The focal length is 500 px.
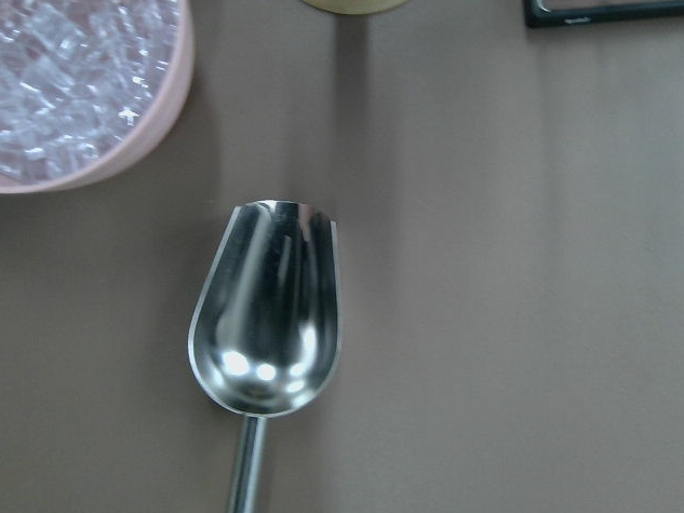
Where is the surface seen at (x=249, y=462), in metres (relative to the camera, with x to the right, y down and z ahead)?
(-0.058, 0.129, 0.314)

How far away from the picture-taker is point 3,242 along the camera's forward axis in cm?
37.3

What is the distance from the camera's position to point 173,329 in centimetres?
36.6

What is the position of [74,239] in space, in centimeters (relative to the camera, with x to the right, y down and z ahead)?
(-19.9, -1.3, 37.1)

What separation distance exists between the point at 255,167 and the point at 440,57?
0.158m

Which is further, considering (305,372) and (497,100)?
(497,100)

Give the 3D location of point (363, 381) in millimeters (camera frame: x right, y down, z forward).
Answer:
(16, 90, 360)

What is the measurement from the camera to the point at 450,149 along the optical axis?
0.363 meters

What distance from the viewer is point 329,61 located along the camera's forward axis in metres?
0.369

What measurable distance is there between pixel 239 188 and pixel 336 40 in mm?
131

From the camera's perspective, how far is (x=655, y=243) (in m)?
0.356

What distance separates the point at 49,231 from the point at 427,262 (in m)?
0.281

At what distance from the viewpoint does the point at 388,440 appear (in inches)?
14.07

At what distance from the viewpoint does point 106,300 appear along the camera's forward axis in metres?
0.369

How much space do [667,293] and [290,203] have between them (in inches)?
10.85

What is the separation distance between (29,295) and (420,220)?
0.295m

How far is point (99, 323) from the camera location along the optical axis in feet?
1.208

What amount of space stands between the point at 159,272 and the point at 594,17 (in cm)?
36.8

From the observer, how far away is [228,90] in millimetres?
371

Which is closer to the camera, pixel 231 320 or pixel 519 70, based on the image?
pixel 231 320

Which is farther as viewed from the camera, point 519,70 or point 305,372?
point 519,70
